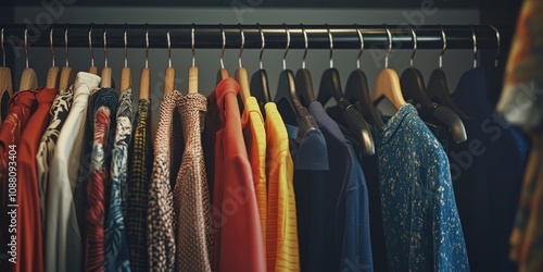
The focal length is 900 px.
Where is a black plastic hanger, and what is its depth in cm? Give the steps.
Position in the image: (344, 106)
Endpoints: (328, 29), (370, 155)
Apparent size = sqrt((370 - 328)^2 + (155 - 29)^2) = 133 px
Physical size ≈ 35.1 cm
Distance = focal length * physical size / apparent size = 900 * 35.1 / 133 = 237.5 cm
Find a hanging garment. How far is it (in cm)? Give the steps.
Position in the image: (256, 155)
Endpoints: (250, 97), (265, 248)
Apparent size = sqrt((265 - 250)^2 + (248 - 97)^2) = 152 px
Physical size ≈ 38.5 cm
Distance = focal length * physical size / apparent size = 900 * 38.5 / 152 = 228.0 cm
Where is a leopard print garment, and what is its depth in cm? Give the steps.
Position in the image: (51, 143)
Endpoints: (43, 232), (63, 90)
Apparent size = sqrt((63 - 43)^2 + (232 - 90)^2) = 143 px
Physical size ≈ 35.0 cm
Distance = focal length * physical size / apparent size = 900 * 35.0 / 143 = 220.3 cm
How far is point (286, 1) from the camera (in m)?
2.831
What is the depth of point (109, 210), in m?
2.128
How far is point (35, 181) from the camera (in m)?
2.132
